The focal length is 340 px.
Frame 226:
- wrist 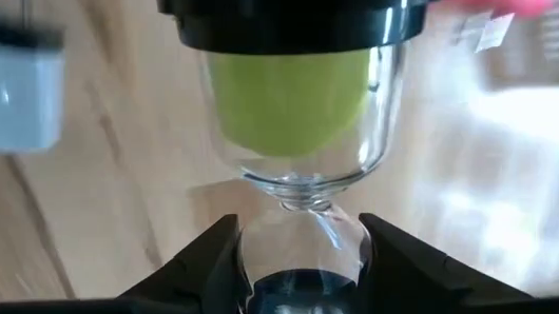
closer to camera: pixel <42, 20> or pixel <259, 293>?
Pixel <259, 293>
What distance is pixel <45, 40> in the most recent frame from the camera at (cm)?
11.4 centimeters
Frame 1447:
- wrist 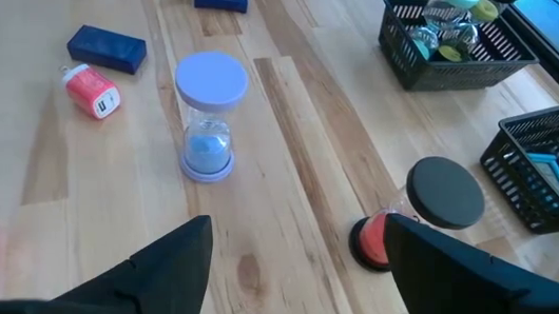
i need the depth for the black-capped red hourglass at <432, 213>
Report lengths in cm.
18.9 centimeters
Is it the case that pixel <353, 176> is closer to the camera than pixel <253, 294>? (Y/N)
N
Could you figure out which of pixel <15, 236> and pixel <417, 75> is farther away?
Pixel <417, 75>
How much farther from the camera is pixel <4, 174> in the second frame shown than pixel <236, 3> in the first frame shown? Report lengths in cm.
19.6 centimeters
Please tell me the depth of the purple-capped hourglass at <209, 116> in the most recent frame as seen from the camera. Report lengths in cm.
22.5 centimeters
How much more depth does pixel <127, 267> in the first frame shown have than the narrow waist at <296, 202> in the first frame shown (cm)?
7.7 centimeters
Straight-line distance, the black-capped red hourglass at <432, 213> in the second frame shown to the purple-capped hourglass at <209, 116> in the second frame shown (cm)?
14.8 centimeters
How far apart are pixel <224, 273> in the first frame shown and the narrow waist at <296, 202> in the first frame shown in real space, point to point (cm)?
2.3 centimeters
